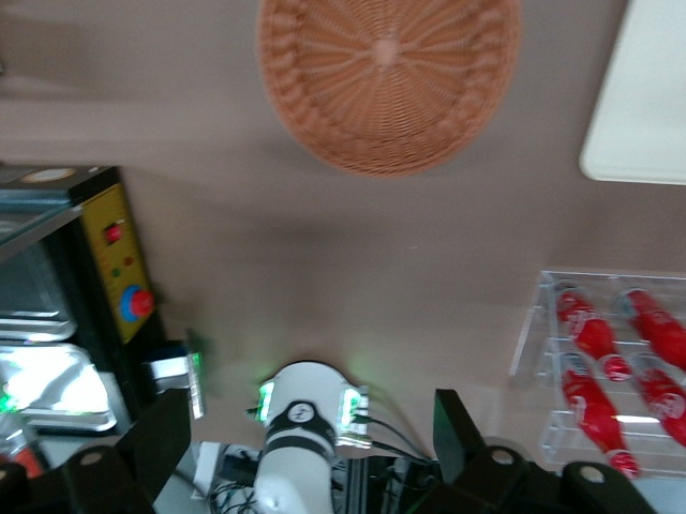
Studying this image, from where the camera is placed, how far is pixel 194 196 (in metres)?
0.63

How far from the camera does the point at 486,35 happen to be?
473 mm

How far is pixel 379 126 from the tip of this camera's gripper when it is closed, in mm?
449

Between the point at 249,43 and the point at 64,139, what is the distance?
0.31 meters

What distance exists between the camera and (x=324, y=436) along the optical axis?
653 millimetres

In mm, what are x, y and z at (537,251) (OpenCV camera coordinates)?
(289, -17, 626)

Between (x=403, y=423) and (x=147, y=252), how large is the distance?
576mm

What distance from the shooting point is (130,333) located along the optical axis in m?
0.64

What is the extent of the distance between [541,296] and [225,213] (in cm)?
51.5

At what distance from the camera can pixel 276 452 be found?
61.5 centimetres

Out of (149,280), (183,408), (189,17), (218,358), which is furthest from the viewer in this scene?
(218,358)

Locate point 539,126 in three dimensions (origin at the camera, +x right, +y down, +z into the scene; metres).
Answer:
(0.253, -0.178, 0.541)

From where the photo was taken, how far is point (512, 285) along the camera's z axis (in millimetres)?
658

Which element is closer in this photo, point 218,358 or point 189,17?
point 189,17

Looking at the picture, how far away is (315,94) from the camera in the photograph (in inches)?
21.09

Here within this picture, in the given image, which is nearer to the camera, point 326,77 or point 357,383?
point 326,77

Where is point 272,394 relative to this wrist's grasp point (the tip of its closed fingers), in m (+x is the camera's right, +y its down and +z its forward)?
(-0.119, 0.184, 0.580)

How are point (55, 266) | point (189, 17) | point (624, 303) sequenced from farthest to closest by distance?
point (624, 303) → point (55, 266) → point (189, 17)

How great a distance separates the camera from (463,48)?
495 millimetres

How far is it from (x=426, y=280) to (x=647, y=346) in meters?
0.33

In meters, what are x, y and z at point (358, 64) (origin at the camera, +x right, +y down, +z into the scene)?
(0.016, -0.246, 0.514)

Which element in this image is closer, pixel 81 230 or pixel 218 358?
pixel 81 230

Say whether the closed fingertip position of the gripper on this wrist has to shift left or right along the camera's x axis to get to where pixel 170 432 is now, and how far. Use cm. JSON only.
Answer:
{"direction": "left", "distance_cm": 4.4}

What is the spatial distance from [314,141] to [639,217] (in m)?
0.47

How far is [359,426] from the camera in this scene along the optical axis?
817mm

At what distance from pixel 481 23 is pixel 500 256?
32.2 cm

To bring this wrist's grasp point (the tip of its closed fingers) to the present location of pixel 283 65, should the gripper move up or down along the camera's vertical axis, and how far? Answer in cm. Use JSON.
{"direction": "up", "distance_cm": 29.2}
